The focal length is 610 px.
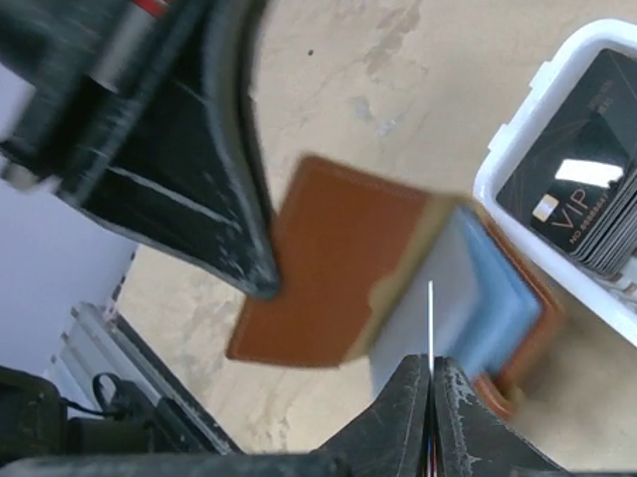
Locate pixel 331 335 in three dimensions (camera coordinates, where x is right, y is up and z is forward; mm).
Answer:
(7, -44, 282)

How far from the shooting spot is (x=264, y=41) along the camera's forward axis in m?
0.622

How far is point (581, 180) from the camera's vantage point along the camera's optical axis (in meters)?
0.247

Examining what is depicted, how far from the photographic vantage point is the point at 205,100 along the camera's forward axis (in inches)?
8.69

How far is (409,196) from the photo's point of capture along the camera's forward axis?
0.838ft

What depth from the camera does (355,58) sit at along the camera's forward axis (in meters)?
0.484

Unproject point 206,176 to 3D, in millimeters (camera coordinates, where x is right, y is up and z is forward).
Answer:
(-40, 23, 239)

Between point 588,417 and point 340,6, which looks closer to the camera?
point 588,417

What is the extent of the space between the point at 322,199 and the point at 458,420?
0.160 meters

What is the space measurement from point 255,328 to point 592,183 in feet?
0.516

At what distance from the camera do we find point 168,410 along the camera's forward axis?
53.3 cm

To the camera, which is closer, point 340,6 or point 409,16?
point 409,16

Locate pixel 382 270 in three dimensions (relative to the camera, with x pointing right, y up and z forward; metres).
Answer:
(0.029, -0.014, 0.270)

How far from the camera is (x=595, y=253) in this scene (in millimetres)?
240

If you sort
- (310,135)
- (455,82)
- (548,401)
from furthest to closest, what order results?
(310,135) > (455,82) > (548,401)

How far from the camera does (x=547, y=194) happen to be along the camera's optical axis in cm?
25.8

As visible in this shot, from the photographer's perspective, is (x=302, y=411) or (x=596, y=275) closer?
(x=596, y=275)

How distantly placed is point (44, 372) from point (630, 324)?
717mm

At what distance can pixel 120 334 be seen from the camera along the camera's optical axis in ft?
2.179

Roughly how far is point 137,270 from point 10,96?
209 mm

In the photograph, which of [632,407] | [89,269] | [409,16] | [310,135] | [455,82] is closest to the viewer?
[632,407]

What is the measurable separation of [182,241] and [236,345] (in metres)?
0.055

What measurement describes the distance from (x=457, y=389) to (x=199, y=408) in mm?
424
